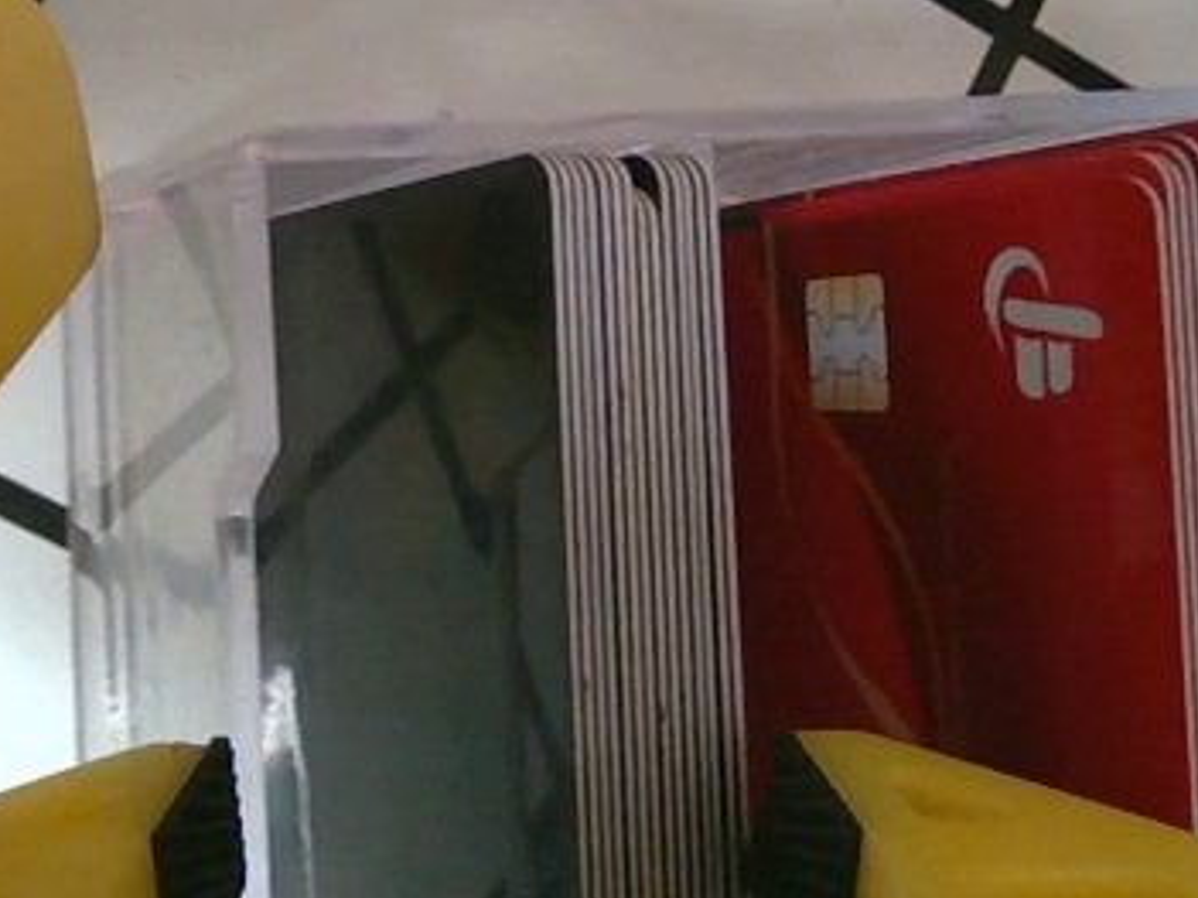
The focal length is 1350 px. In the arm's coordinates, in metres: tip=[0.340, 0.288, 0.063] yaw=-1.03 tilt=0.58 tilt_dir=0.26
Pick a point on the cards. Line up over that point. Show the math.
Cards: pixel (626, 500)
Going straight down, the gripper lands at: (503, 809)
Error right in the picture ≈ 0.008 m
Error up in the picture ≈ 0.021 m
Picture right, in the arm's axes = (cos(yaw), sin(yaw)) = (cos(-1.03), sin(-1.03)) = (0.515, -0.857)
Picture up, in the arm's axes = (-sin(yaw), cos(yaw)) = (0.857, 0.515)
Move = error right · picture right + error up · picture up = 0.008 · (0.515, -0.857) + 0.021 · (0.857, 0.515) = (0.022, 0.004) m
Target = tip + move = (0.340, 0.288) + (0.022, 0.004) = (0.362, 0.292) m
Distance to move = √(0.022² + 0.004²) = 0.022 m
Lined up before the move (within 0.02 m)? 0.022 ≥ 0.02, so no
